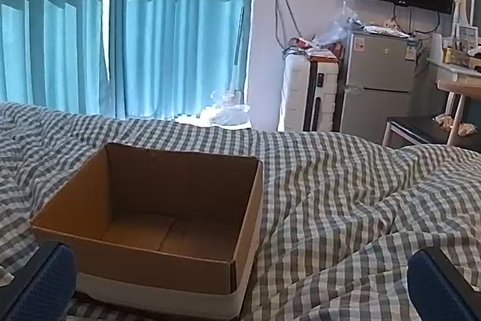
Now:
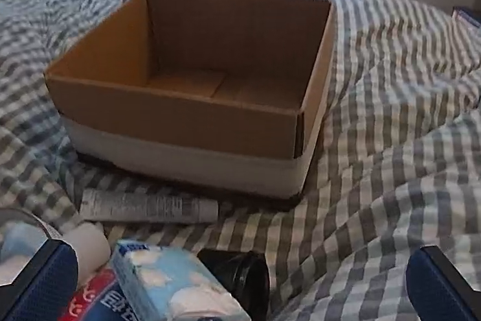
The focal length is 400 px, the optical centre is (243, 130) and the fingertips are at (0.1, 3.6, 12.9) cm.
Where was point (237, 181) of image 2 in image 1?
[188, 310]
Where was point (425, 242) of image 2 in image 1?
out of view
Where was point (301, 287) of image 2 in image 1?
out of view
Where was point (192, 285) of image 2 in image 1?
out of view
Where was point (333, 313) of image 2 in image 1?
out of view
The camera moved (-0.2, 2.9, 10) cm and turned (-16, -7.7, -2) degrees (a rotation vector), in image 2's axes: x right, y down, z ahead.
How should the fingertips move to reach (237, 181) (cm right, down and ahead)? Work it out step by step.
Same point in image 1: (188, 310)
Lens distortion: too large to triangulate
Depth by eye ~ 31.3 cm
Right of the camera = (x - centre x) * depth / focal length = (237 - 243) * 31.3 / 400 = -0.5 cm
Down from the camera = (y - centre y) * depth / focal length = (181 - 130) * 31.3 / 400 = 4.0 cm
Offset = (right, down, depth) - fingertips = (-0.5, 4.0, 31.3) - (0.1, 3.6, 12.9) = (-0.6, 0.4, 18.4) cm
Between the fingers? no
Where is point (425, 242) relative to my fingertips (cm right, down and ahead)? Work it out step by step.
Same point in image 1: out of view, so can't triangulate
Depth by eye ~ 21.5 cm
Right of the camera ~ 10.8 cm
Down from the camera ~ 6.7 cm
Offset = (right, down, depth) - fingertips = (10.8, 6.7, 21.5) - (0.1, 3.6, 12.9) = (10.7, 3.1, 8.6) cm
Between the fingers? no
